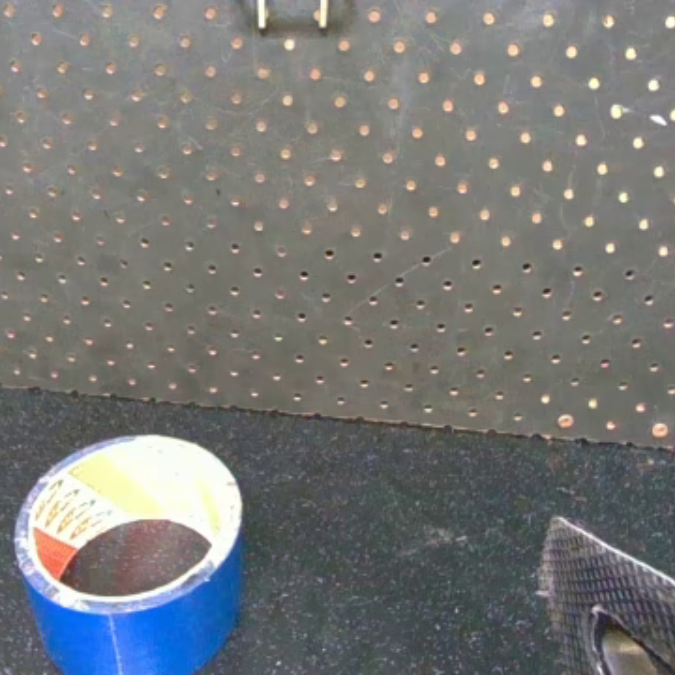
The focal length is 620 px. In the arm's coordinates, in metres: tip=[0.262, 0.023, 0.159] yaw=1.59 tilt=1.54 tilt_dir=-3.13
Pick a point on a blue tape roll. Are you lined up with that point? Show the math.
Blue tape roll: pixel (132, 552)
Spot straight below the gripper: below the picture
Error right in the picture: about -0.059 m
Error up in the picture: about 0.127 m
Picture right, in the arm's axes = (cos(yaw), sin(yaw)) = (cos(1.59), sin(1.59)) = (-0.019, 1.000)
Picture up, in the arm's axes = (-sin(yaw), cos(yaw)) = (-1.000, -0.019)
Move = error right * picture right + error up * picture up = -0.059 * (-0.019, 1.000) + 0.127 * (-1.000, -0.019) = (-0.126, -0.061) m
Goal = tip + move = (0.262, 0.023) + (-0.126, -0.061) = (0.136, -0.038) m
Length of the move = sqrt((-0.126)^2 + (-0.061)^2) = 0.140 m
Lined up (within 0.02 m)? 0.140 >= 0.02, so no
